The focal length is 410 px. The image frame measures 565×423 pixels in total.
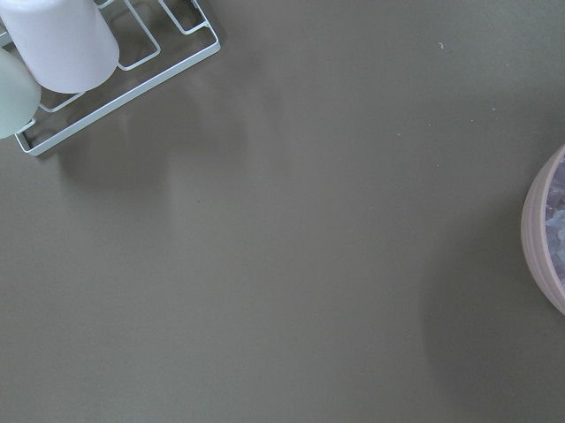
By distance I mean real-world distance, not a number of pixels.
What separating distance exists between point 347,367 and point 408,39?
33.6cm

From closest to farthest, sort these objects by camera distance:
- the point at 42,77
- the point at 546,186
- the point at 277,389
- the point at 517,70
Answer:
the point at 546,186
the point at 42,77
the point at 277,389
the point at 517,70

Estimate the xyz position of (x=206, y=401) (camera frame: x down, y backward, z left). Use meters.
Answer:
(0.181, -0.390, 0.072)

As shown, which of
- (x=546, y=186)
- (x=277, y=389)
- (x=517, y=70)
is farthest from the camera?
(x=517, y=70)

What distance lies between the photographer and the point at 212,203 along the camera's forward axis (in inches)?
16.28

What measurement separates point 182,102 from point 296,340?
0.27m

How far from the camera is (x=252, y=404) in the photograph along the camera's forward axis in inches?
15.29

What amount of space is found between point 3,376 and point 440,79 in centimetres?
52.8

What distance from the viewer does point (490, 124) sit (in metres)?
0.41

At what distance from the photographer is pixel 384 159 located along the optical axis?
41.2cm

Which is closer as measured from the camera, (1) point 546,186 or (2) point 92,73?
(1) point 546,186

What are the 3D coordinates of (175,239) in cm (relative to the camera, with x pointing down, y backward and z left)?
(2.8, -41.0, 10.7)

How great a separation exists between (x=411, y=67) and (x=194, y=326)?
0.34 metres

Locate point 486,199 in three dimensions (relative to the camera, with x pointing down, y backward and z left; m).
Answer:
(-0.012, -0.403, -0.201)

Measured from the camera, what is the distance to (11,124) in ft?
1.10

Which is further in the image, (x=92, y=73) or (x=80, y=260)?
(x=80, y=260)

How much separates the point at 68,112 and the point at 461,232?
41.7 cm

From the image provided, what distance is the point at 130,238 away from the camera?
1.353 ft

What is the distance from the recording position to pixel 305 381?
1.276ft

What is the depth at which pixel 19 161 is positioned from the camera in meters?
0.43

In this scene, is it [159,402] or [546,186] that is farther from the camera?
[159,402]

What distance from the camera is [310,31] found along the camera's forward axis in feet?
1.42

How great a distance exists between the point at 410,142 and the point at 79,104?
1.128 feet
